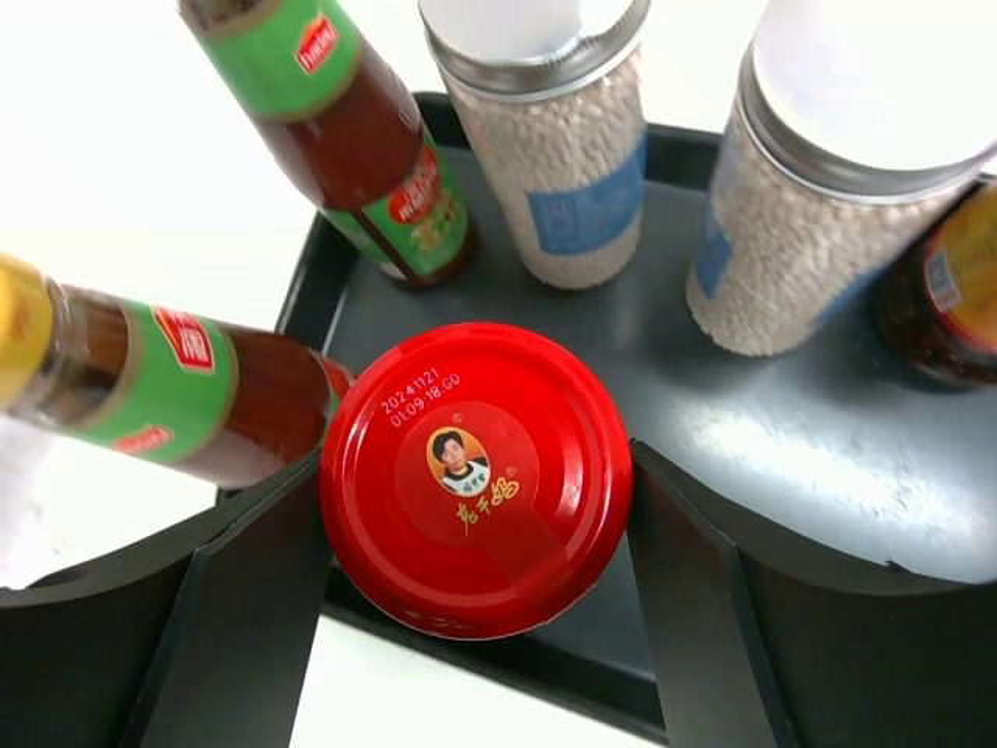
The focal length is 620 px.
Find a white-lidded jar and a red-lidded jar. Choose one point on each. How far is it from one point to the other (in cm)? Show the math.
White-lidded jar: pixel (863, 123), depth ≈ 12.5 cm
Red-lidded jar: pixel (479, 468), depth ≈ 11.7 cm
Offset across the image ≈ 10.5 cm
Depth offset = 12.5 − 11.7 = 0.8 cm
Straight-line distance = √(offset across the image² + depth offset²) = √(10.5² + 0.8²) = 10.5 cm
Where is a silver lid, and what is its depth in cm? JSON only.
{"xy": [546, 77], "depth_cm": 14.6}
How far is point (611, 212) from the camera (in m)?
0.216
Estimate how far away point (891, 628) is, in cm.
4.6
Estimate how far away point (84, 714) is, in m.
0.061
